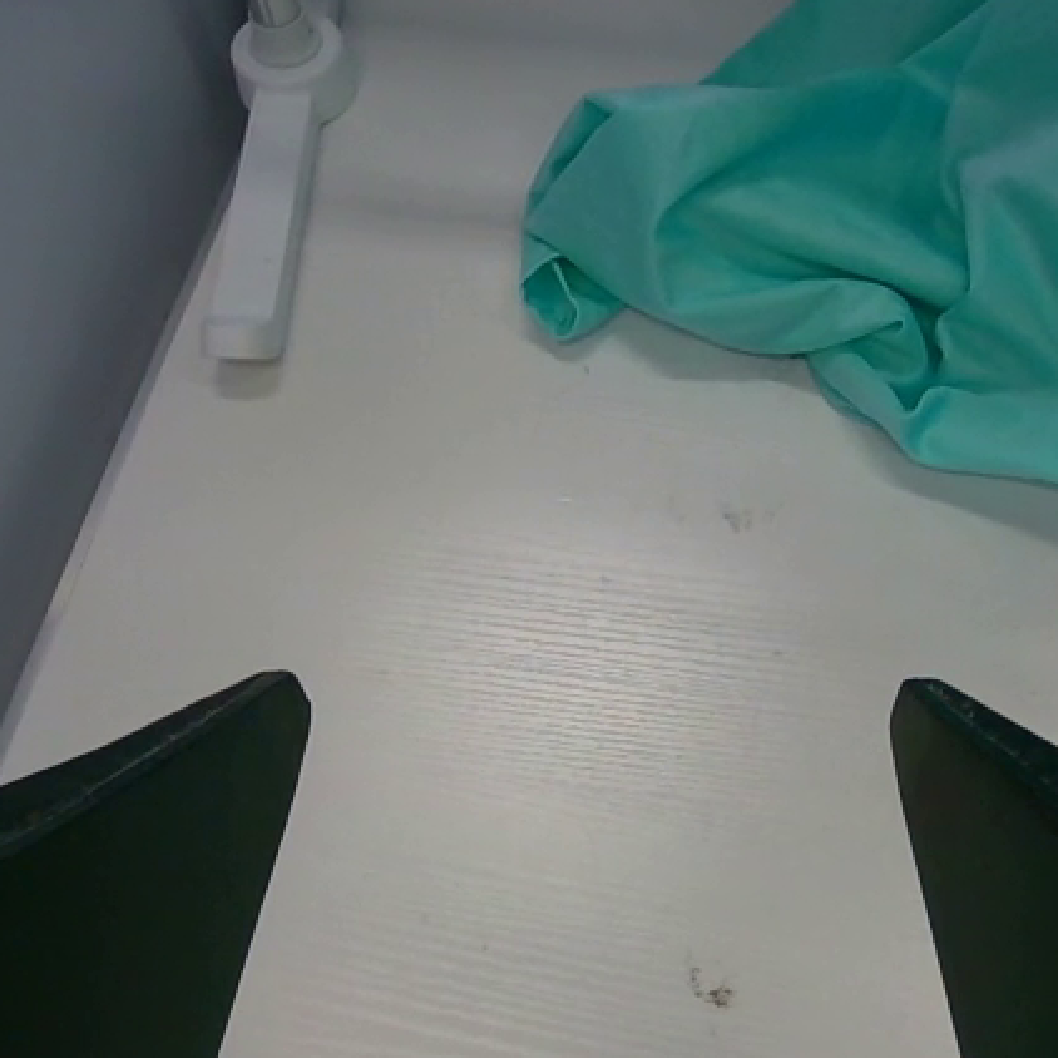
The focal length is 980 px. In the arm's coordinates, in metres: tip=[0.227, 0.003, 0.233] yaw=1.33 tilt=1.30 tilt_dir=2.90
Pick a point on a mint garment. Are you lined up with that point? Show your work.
Mint garment: pixel (1016, 219)
Where the gripper would land, going straight down: (615, 885)
Offset right in the picture ≈ 0.159 m
Offset up in the picture ≈ 0.243 m
Picture right, in the arm's axes = (cos(yaw), sin(yaw)) = (cos(1.33), sin(1.33)) = (0.238, 0.971)
Picture up, in the arm's axes = (-sin(yaw), cos(yaw)) = (-0.971, 0.238)
Move = offset right · picture right + offset up · picture up = 0.159 · (0.238, 0.971) + 0.243 · (-0.971, 0.238) = (-0.198, 0.212) m
Target = tip + move = (0.227, 0.003) + (-0.198, 0.212) = (0.029, 0.215) m
Length of the move = √((-0.198)² + 0.212²) = 0.290 m
Lined up (within 0.02 m)? 0.290 ≥ 0.02, so no
